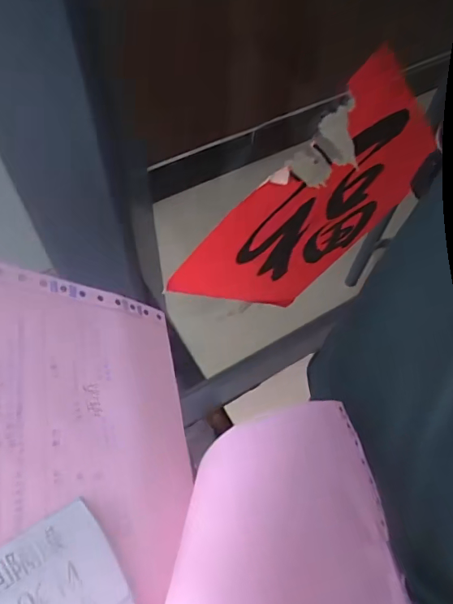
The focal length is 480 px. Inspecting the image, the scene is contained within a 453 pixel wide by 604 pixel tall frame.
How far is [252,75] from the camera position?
2.390 feet

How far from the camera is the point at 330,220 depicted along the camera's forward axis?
0.91 meters

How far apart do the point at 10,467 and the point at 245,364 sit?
3.884 ft

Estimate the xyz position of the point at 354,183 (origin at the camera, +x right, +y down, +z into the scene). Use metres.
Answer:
(0.224, -0.207, 0.843)

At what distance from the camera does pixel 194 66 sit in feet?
2.20

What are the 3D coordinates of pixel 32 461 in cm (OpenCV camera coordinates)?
(-9.2, 7.6, 22.8)

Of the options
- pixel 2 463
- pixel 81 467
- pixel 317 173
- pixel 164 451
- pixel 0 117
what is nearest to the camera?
pixel 2 463

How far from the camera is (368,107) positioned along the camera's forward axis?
0.68 m

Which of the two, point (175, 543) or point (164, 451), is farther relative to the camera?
point (164, 451)

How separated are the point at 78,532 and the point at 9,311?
0.11 meters

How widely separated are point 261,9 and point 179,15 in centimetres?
12.7

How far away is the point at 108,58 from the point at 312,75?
348mm

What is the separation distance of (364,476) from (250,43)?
0.60 meters

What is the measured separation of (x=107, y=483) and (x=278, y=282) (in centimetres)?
77.3

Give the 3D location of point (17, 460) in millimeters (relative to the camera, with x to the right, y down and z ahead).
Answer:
(-97, 73, 223)

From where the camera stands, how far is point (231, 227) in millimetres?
728

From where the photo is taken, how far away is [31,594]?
19.8cm

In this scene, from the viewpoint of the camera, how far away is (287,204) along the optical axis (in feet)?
2.51

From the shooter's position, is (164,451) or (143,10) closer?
(164,451)

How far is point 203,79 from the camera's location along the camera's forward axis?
27.36 inches

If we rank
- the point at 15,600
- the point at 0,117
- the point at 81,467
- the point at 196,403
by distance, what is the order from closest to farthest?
the point at 15,600 < the point at 81,467 < the point at 0,117 < the point at 196,403

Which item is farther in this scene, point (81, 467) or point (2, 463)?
point (81, 467)

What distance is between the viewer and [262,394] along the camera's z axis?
5.075 feet
